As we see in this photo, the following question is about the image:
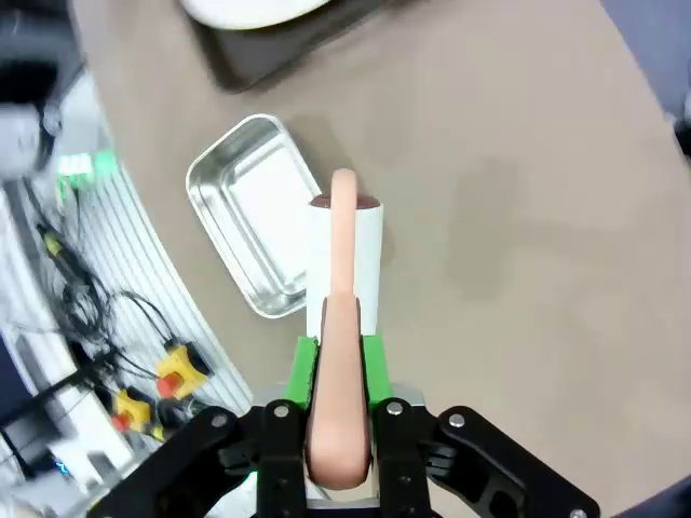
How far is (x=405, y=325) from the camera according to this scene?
1.345 ft

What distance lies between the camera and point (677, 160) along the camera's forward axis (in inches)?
11.27

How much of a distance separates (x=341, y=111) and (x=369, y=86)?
39mm

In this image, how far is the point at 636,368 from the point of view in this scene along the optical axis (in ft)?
1.122

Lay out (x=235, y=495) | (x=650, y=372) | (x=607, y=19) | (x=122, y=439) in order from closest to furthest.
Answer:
(x=607, y=19) < (x=650, y=372) < (x=235, y=495) < (x=122, y=439)

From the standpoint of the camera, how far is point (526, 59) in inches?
12.36

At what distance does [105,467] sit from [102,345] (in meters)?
0.407

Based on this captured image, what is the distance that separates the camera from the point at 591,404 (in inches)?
14.40

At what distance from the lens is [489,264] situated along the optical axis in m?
0.371

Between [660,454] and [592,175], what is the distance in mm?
376

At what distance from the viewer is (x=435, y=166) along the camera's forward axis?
365 millimetres

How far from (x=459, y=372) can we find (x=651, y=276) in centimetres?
23.7

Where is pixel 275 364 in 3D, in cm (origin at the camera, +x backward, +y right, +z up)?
(-46.8, -8.8, -12.1)

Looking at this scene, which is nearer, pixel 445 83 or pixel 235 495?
pixel 445 83

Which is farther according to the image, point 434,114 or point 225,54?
point 225,54

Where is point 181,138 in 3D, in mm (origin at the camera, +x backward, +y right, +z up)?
(-436, -204, 157)

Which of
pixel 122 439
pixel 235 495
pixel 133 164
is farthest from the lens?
pixel 122 439

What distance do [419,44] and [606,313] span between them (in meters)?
0.333

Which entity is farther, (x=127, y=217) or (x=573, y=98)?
(x=127, y=217)

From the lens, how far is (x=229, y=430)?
0.316 ft

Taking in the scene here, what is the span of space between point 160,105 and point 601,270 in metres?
0.549

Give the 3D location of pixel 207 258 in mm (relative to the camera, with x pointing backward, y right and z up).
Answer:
(-462, -172, 10)

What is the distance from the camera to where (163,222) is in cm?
47.0
